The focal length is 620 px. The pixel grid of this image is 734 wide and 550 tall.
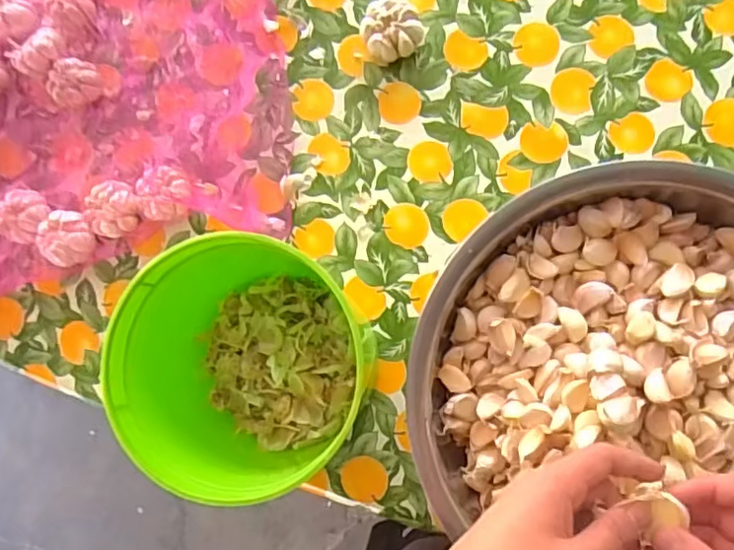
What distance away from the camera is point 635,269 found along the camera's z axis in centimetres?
50.9

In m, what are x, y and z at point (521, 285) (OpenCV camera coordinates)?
(0.132, 0.009, 0.513)

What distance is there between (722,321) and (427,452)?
10.47 inches

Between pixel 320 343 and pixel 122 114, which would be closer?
pixel 320 343

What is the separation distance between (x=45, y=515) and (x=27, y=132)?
1.013 m

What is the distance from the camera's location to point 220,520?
1362 mm

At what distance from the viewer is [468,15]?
0.657m

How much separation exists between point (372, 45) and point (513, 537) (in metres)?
0.493

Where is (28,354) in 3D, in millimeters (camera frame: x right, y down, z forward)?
(-366, 88, 716)

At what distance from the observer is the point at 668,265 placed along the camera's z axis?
50.3 cm

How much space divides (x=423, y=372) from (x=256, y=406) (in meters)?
0.195

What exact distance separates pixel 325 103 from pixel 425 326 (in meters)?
0.299

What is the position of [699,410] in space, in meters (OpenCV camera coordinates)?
(0.273, 0.111, 0.478)

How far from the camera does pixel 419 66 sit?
661mm

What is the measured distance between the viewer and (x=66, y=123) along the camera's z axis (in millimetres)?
724

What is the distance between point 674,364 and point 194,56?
58.4 centimetres

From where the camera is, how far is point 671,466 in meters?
0.470

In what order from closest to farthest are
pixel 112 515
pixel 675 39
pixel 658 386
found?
pixel 658 386 < pixel 675 39 < pixel 112 515

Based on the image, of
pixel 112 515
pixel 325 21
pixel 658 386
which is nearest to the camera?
pixel 658 386

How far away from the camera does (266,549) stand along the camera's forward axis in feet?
4.476

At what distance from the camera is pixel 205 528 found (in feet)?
4.456

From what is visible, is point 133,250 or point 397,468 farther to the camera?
point 133,250
